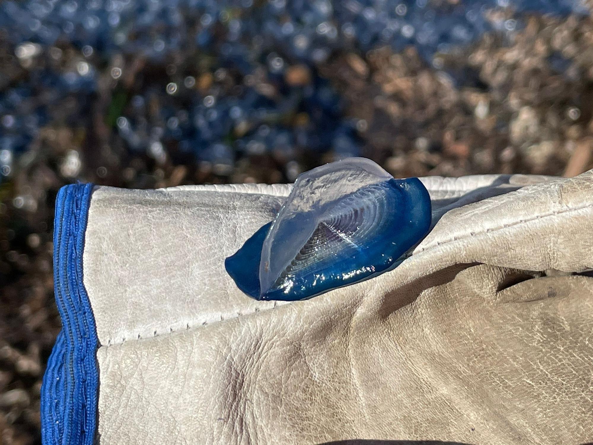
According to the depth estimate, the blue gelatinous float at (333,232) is 19.3 cm from the camera.
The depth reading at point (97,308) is 20.0 cm.
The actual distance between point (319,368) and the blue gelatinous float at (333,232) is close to 4.1 cm.
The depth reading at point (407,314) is 21.2 cm.
